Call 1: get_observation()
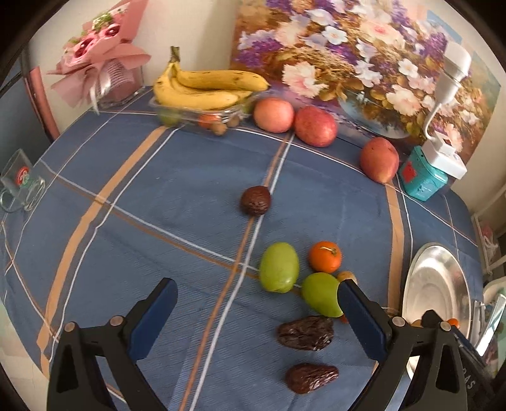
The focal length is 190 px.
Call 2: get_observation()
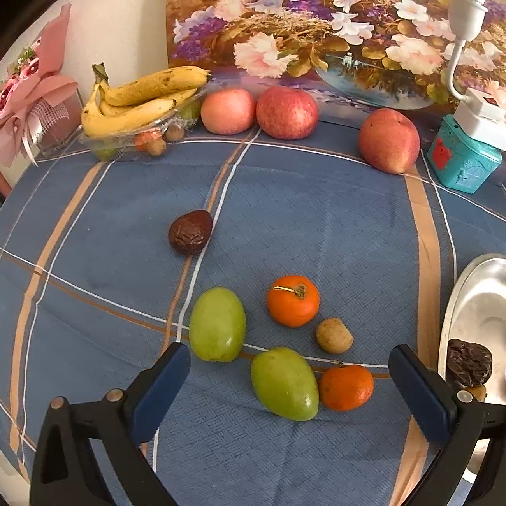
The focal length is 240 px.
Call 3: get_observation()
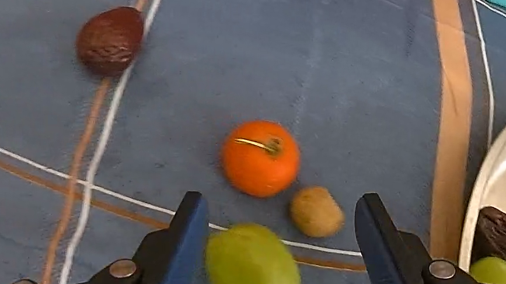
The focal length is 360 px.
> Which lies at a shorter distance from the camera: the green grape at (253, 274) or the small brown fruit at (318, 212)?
the green grape
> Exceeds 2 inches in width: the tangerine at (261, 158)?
no
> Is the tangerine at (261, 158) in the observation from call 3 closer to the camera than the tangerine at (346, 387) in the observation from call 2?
no
